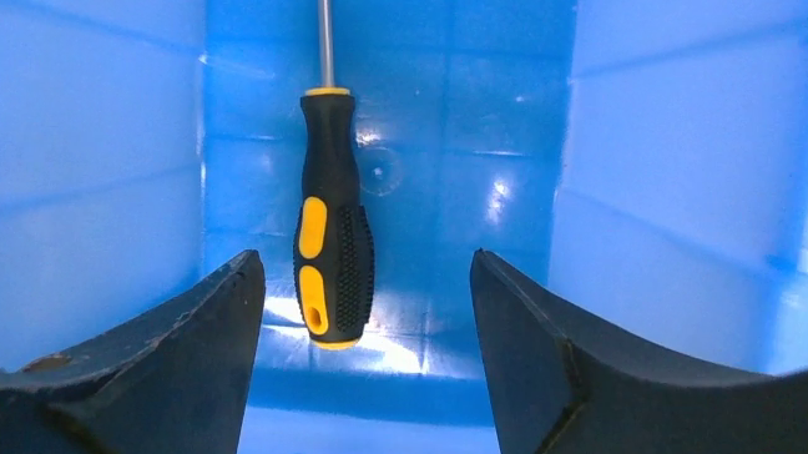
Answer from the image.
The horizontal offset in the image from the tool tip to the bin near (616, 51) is 7 cm to the right.
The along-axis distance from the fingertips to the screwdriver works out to 2 cm.
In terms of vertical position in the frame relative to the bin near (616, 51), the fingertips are further down.
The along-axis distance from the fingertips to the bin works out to 5 cm.
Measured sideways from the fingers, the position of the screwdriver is 1 cm to the left.
